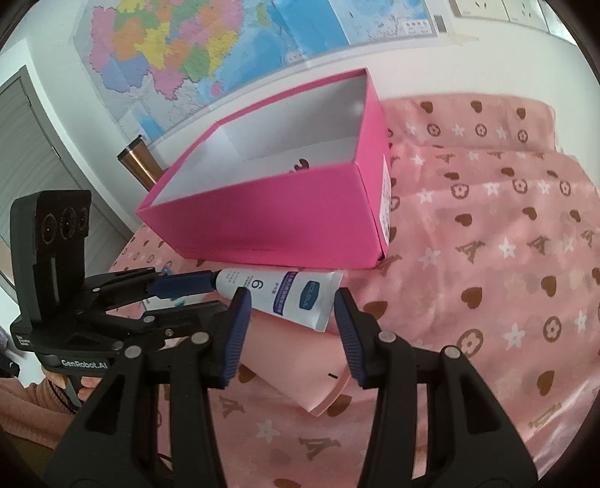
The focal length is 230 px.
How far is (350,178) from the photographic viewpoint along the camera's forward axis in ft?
0.392

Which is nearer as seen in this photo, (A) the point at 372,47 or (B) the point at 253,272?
(B) the point at 253,272

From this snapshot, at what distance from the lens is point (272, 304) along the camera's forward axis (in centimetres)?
13.4

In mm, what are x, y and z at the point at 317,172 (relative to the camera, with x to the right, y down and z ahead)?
(14, -35, 123)

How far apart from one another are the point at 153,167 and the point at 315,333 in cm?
56.3

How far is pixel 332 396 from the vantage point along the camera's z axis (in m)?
0.126

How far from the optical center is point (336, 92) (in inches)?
11.17

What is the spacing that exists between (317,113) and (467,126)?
0.764 feet

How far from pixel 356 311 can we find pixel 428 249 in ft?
0.377

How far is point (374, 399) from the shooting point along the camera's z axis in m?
0.114

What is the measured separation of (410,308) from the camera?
0.482 feet

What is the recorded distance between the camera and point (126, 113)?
0.521m

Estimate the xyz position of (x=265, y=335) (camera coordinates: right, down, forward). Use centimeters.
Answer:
(-1.9, 7.4, 15.9)

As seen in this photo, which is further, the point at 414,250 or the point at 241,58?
the point at 241,58

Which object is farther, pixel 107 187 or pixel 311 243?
pixel 107 187

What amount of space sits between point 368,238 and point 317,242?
0.041 metres

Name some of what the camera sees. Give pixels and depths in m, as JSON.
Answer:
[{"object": "metal cup", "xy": [138, 161], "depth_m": 0.463}, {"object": "pink patterned cloth", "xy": [487, 263], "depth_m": 0.132}]

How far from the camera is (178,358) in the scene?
64 millimetres
